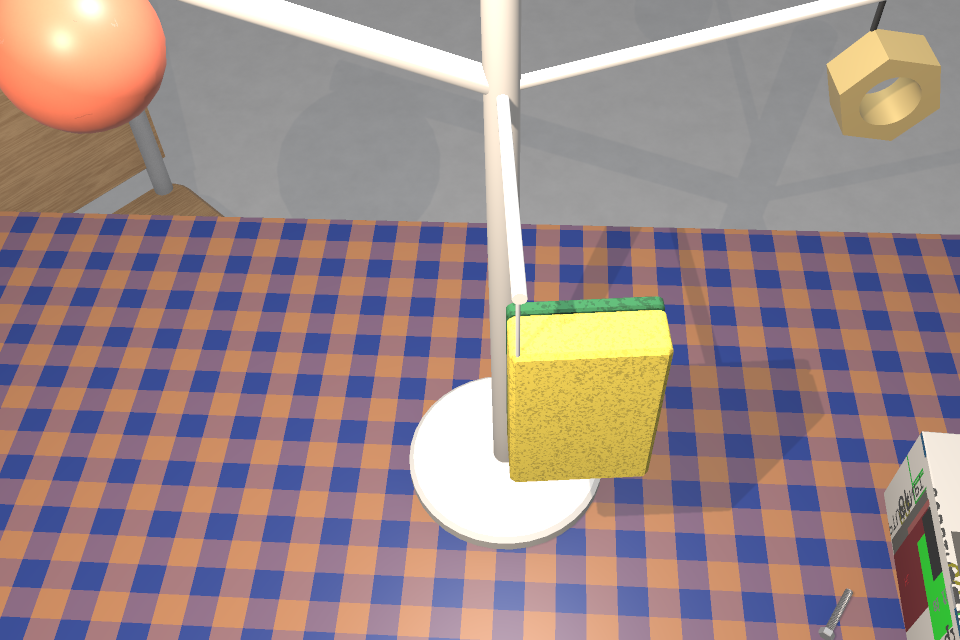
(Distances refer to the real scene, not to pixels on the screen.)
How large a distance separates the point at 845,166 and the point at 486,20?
1975 mm

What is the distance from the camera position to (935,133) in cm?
222.3

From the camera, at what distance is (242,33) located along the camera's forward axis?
8.308 feet

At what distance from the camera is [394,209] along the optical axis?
211.7 centimetres

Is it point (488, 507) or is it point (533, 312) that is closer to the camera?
point (533, 312)

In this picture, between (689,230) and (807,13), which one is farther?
(689,230)

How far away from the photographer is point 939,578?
1.724 ft

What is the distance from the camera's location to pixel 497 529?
1.975 ft

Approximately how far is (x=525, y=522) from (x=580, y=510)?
0.118ft

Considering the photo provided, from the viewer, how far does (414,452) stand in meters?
0.638

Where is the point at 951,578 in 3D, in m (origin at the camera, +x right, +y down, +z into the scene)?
(0.246, 0.135, 0.510)

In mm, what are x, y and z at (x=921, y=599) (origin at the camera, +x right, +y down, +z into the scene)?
(248, 157, 549)

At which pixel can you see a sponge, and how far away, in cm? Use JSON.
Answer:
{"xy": [585, 387], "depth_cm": 37.7}

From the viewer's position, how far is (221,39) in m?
2.519

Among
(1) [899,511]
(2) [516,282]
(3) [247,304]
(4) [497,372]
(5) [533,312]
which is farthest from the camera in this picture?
(3) [247,304]

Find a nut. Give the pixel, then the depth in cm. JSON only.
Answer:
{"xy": [876, 67], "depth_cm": 38.1}

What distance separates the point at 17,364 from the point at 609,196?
1573 millimetres

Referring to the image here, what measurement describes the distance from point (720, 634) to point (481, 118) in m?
1.852

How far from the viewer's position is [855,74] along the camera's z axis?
388mm
